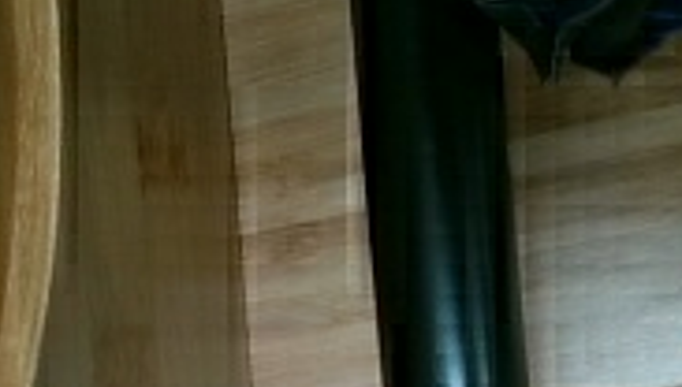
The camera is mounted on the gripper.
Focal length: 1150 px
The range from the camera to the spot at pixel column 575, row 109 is two hundred twelve millimetres.
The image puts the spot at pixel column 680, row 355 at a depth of two hundred three millimetres.
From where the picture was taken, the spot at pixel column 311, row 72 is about two hundred twenty-two millimetres away.
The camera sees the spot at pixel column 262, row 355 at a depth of two hundred eighteen millimetres.
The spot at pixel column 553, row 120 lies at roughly two hundred thirteen millimetres from the camera.
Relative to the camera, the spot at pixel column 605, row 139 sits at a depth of two hundred ten millimetres.
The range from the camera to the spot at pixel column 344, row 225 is two hundred seventeen millimetres.
